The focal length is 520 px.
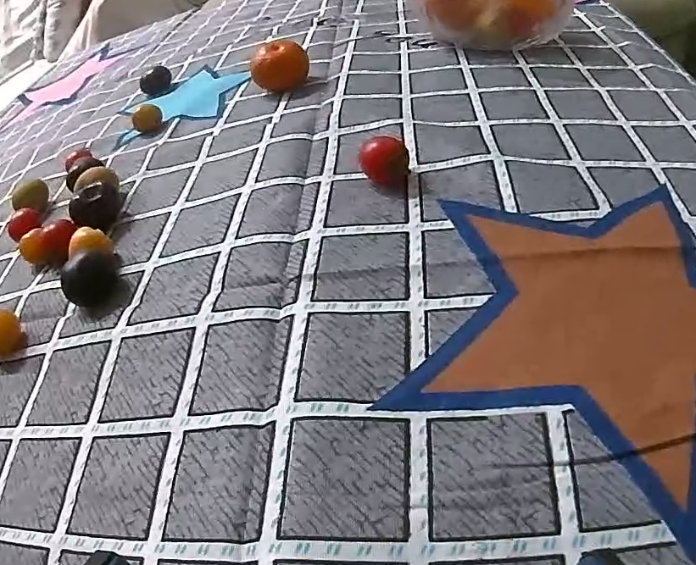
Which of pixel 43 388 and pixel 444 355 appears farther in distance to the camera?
pixel 43 388

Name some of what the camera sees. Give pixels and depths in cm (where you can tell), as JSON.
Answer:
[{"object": "orange star", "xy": [601, 329], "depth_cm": 15.5}, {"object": "clear bowl", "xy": [495, 12]}, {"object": "mandarin", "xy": [281, 64], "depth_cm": 32.4}]

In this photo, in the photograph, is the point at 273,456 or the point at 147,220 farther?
the point at 147,220

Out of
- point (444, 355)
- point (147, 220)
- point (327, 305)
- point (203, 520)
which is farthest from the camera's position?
point (147, 220)

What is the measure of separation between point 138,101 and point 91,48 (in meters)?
0.412

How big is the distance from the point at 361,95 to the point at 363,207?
0.388 ft

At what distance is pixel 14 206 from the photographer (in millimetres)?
294

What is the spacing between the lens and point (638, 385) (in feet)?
0.453

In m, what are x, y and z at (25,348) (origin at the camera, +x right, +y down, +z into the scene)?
(-0.151, 0.023, 0.211)

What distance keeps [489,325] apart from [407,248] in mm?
49

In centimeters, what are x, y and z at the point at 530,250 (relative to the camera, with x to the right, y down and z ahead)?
(6.7, -1.4, 18.8)

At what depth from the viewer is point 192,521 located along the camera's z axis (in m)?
0.134

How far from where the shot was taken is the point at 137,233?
0.827ft

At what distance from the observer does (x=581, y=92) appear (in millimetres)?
280

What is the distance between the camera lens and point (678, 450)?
12.0 cm

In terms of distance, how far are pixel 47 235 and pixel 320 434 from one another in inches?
7.61

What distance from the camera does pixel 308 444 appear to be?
0.474 ft

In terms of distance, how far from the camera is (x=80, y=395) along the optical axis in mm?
181
